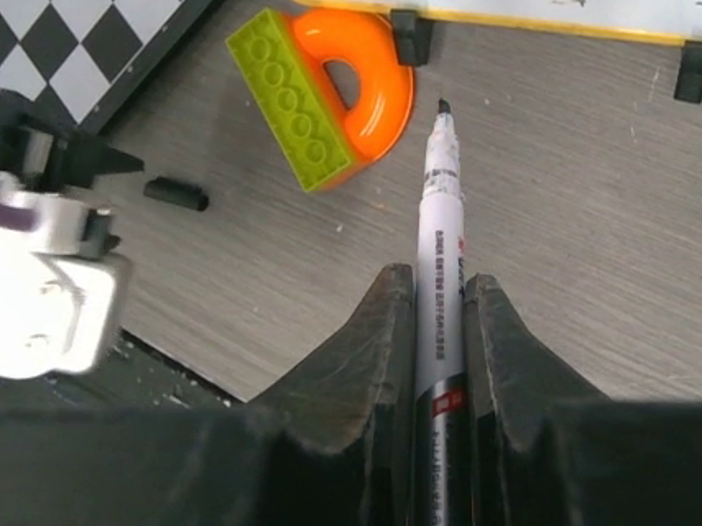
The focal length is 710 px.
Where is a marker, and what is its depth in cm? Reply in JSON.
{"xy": [443, 523], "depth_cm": 10.2}
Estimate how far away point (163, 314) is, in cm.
45.6
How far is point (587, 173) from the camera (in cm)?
36.2
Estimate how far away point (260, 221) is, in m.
0.428
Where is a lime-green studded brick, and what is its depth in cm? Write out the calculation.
Location: (288, 99)
Edge pixels: (249, 21), (331, 179)
Apparent size = √((331 - 249)² + (179 - 21)²) = 178 px
Physical size ≈ 9.7 cm
Depth = focal length × physical size / apparent size = 710 × 9.7 / 178 = 38.7 cm
